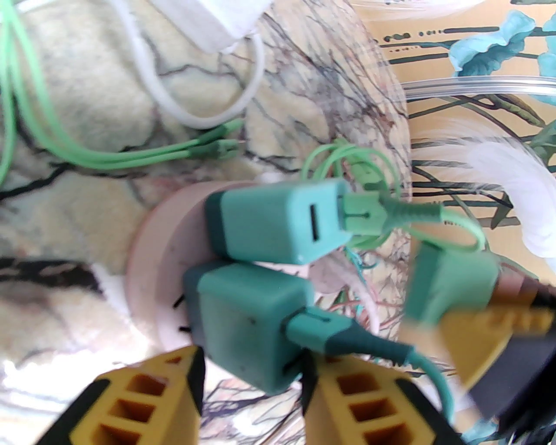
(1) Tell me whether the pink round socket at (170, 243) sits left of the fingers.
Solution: yep
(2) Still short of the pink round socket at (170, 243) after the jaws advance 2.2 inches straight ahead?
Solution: nope
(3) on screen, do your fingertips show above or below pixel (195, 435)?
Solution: above
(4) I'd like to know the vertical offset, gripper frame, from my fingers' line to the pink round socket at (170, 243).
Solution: up 1.0 inches
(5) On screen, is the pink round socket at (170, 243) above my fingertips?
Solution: yep
